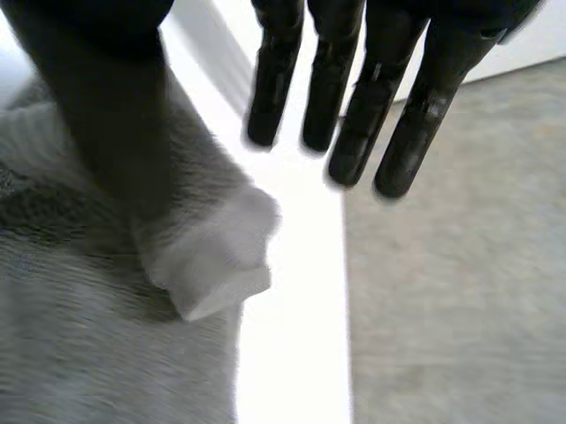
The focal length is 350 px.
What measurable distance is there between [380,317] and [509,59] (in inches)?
23.41

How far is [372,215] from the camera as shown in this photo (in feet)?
2.41

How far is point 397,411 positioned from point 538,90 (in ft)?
2.23

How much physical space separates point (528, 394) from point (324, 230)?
0.38m

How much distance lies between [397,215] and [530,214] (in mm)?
225

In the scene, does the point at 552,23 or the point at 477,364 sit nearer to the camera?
the point at 477,364

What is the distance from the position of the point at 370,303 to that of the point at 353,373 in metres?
0.13

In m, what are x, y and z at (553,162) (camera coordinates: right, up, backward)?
(0.499, 0.086, -0.629)

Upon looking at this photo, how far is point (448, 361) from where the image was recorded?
22.00 inches

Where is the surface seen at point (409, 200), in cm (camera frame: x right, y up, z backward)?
(26.6, 1.9, -71.7)

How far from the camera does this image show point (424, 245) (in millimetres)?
660

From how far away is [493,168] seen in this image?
2.197ft

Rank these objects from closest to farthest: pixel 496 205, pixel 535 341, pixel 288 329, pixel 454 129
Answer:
pixel 288 329
pixel 535 341
pixel 496 205
pixel 454 129

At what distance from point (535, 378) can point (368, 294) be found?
0.895 ft

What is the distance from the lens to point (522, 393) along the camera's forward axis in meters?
0.50

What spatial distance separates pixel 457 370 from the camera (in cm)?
54.8

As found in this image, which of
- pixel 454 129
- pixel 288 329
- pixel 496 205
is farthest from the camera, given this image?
pixel 454 129

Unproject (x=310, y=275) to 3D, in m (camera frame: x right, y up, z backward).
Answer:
(0.046, -0.099, -0.523)

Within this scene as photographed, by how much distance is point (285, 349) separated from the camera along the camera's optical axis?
1.336 feet

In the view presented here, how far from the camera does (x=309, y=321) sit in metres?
0.48

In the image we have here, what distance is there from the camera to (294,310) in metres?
0.45

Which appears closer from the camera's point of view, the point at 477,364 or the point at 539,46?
the point at 477,364

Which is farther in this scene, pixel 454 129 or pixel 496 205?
pixel 454 129
